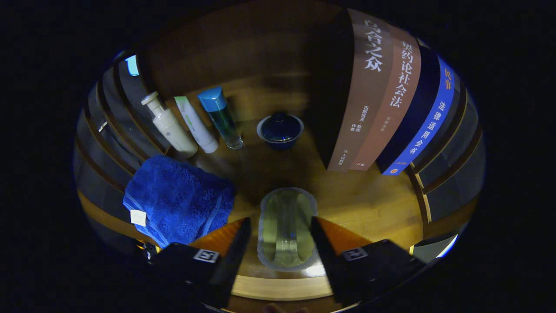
<question>Pixel (256, 224) further away than the folded blue towel at pixel (178, 200)? (yes/no)</question>
<answer>yes</answer>
<question>Please report how much more distance separates the camera from the white tube at pixel (196, 125) than from the wooden countertop at pixel (369, 204). In cm, please. Answer in a sentence.</question>
<answer>Compared with the wooden countertop at pixel (369, 204), the white tube at pixel (196, 125) is farther from the lens by 2.9 centimeters.</answer>
<question>From the camera's point of view, is the small dark blue bowl at pixel (280, 130) more than 10 centimeters away? (yes/no)</question>
<answer>yes</answer>
<question>Give me the range from the camera to pixel (241, 189). In cm, please. Answer in a sentence.</question>
<answer>The distance between the lens and pixel (241, 189) is 21.2 centimeters.</answer>
<question>How far are the wooden countertop at pixel (369, 204) and the folded blue towel at pixel (178, 200) from each other, in cm? Answer in a sentence.</question>
<answer>Between the wooden countertop at pixel (369, 204) and the folded blue towel at pixel (178, 200), the distance is 26.4 centimeters.</answer>
<question>Camera distance of the white pump bottle at pixel (170, 126), in cm? Answer in a sentence.</question>
<answer>The distance from the camera to the white pump bottle at pixel (170, 126) comes out to 18.9 centimeters.</answer>
<question>What's the camera depth reading for pixel (256, 204), in cm? Answer in a sentence.</question>
<answer>Pixel (256, 204) sits 19.5 centimeters from the camera.</answer>
